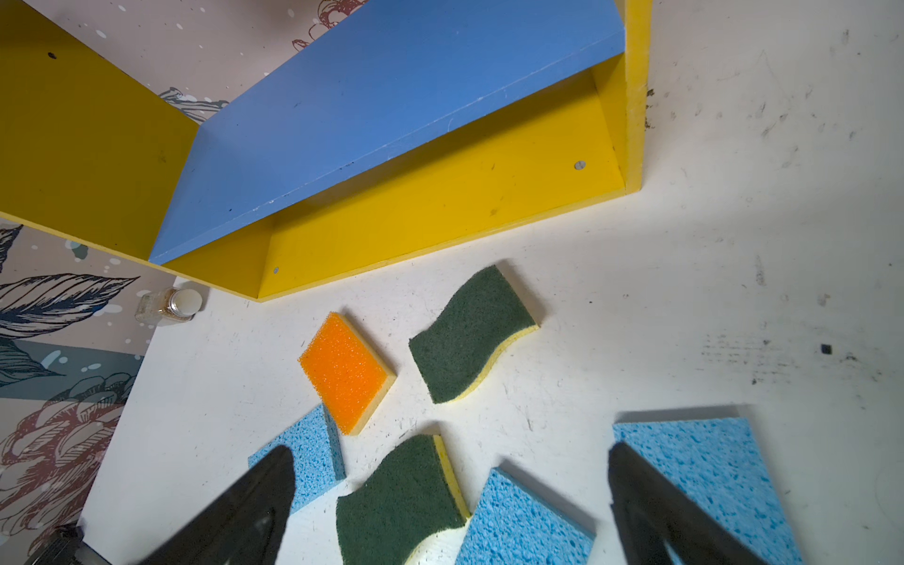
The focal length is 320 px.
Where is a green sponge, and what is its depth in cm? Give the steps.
Position in the image: (485, 318)
Opposite edges: (424, 379), (514, 292)
Size in the image = √((514 - 424)² + (379 - 292)²) = 125 px
True size ≈ 10.9 cm
Depth = focal length × true size / size in the image = 320 × 10.9 / 125 = 27.9 cm
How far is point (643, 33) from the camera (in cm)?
16.1
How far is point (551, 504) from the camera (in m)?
0.230
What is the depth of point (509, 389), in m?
0.270
